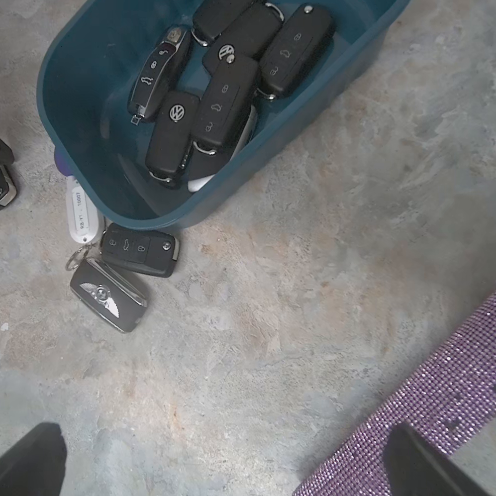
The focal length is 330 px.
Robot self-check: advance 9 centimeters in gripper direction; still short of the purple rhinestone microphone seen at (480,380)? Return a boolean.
false
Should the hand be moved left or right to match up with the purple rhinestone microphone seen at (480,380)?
right
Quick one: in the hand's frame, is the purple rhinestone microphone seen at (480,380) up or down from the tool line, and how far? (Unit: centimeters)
down by 5.3 centimeters
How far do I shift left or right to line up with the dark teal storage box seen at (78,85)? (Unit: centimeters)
left by 11.9 centimeters
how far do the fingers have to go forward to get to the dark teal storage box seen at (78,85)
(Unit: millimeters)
232 millimeters
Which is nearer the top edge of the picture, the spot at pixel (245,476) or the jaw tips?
the jaw tips
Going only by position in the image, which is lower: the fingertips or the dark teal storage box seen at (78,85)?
the fingertips
